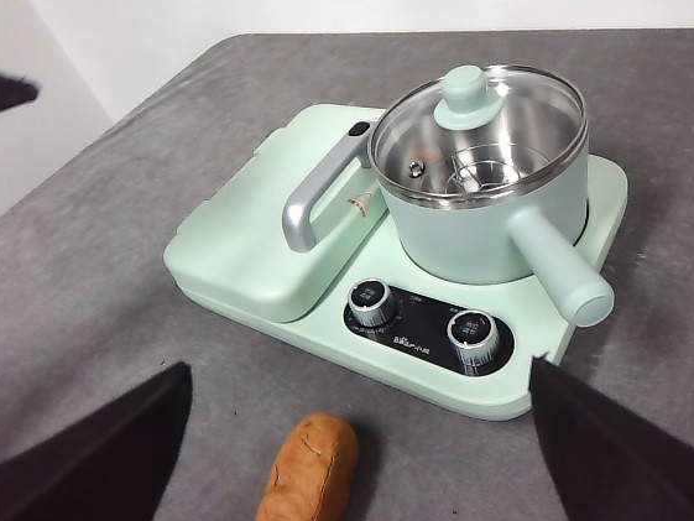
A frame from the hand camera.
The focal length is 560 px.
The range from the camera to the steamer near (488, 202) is 36.0 cm.
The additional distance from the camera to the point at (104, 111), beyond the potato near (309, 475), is 107.4 cm.
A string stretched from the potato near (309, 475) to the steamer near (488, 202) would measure 21.3 cm.
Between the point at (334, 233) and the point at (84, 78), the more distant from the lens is the point at (84, 78).
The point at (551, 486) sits 36.4 cm from the camera.
